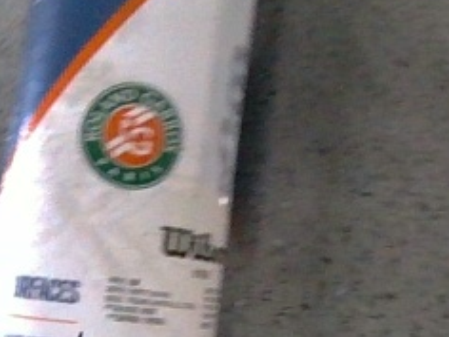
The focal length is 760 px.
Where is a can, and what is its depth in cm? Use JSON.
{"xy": [107, 240], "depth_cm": 21.2}
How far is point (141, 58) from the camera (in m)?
0.222
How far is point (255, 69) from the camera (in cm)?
28.5
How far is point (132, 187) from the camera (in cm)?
21.7
